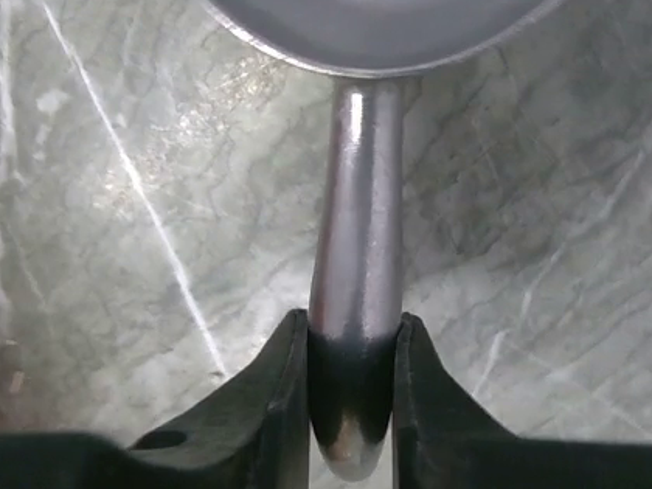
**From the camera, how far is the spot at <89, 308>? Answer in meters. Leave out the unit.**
0.187

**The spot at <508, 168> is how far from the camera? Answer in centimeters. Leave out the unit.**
14.8

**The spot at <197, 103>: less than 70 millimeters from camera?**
no

